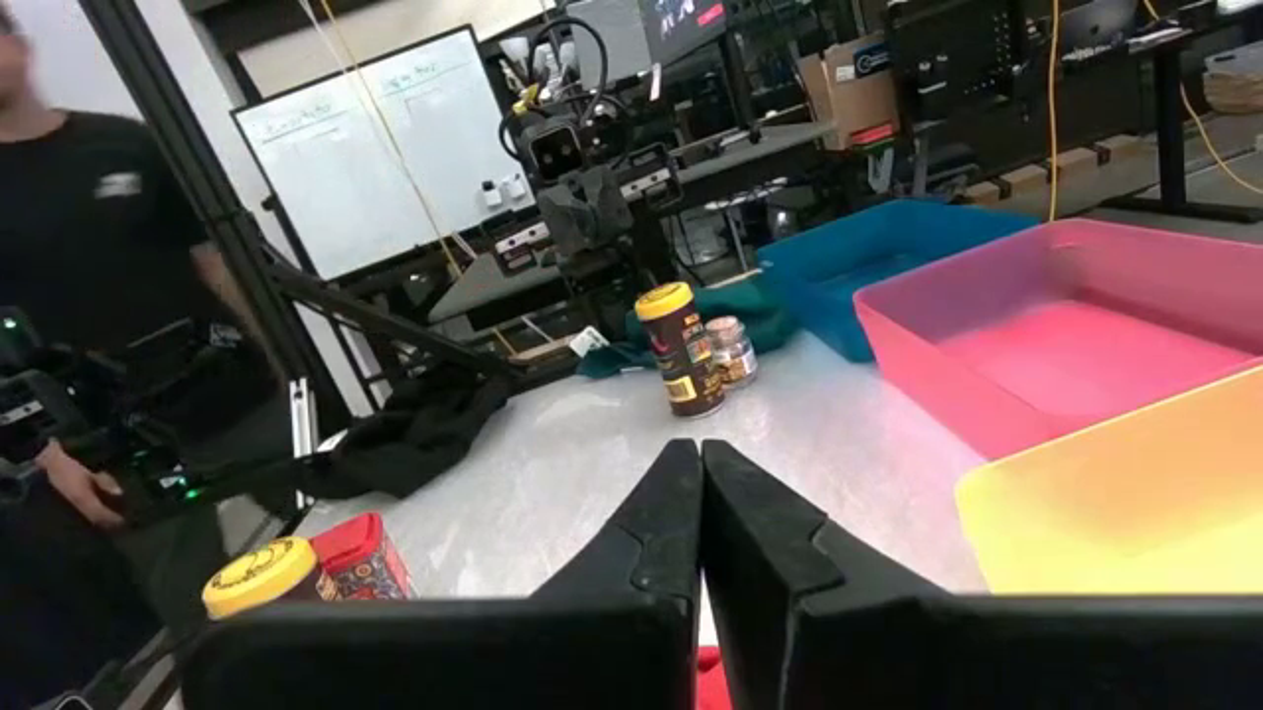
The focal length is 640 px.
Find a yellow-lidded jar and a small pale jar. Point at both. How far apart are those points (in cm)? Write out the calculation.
Yellow-lidded jar: pixel (671, 344), depth ≈ 53.3 cm
Small pale jar: pixel (731, 350), depth ≈ 57.9 cm
Offset in the image plane ≈ 5.6 cm
Depth offset = 57.9 - 53.3 = 4.6 cm
Distance = sqrt(offset in the image plane^2 + depth offset^2) = sqrt(5.6^2 + 4.6^2) = 7.2 cm
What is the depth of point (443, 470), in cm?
62.5
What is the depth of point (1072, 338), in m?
0.47
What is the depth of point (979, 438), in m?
0.38
